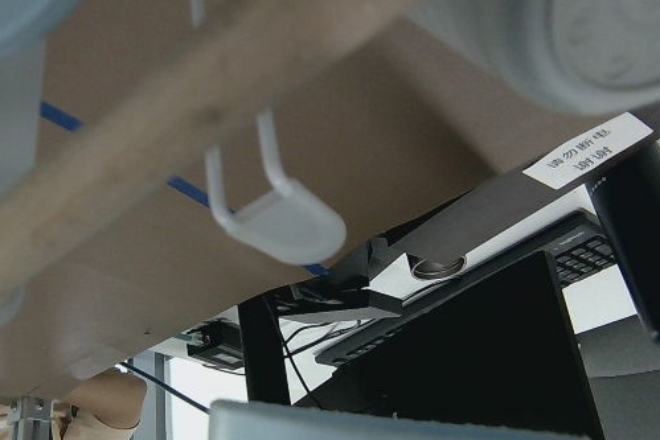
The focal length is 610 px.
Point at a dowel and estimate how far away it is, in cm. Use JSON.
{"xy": [184, 122], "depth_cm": 7.8}
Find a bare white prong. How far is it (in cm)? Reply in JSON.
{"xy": [273, 218], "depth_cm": 12.8}
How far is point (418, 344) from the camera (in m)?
0.526
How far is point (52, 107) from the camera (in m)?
0.300
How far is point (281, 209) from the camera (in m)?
0.126
